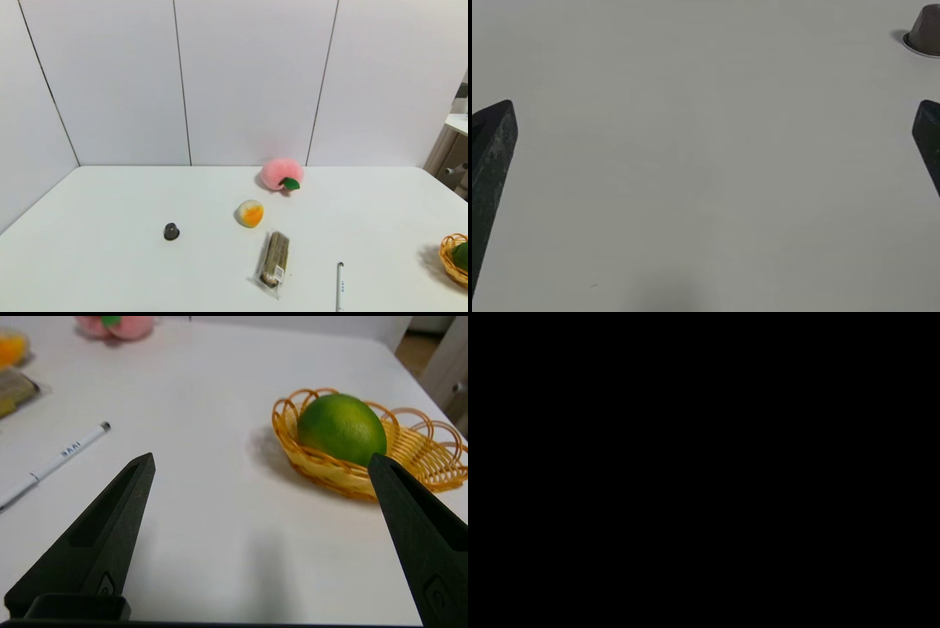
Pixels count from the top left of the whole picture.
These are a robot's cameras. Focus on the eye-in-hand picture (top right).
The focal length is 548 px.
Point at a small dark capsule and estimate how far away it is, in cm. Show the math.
Location: (931, 31)
Edges: (927, 56), (932, 3)
Size in pixels = sqrt((932 - 927)^2 + (56 - 3)^2) = 53 px
Physical size: about 3.7 cm
Distance from the camera = focal length * physical size / size in pixels = 548 * 3.7 / 53 = 38.3 cm
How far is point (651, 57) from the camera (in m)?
0.376
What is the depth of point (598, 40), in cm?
39.2
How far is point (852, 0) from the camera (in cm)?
44.6
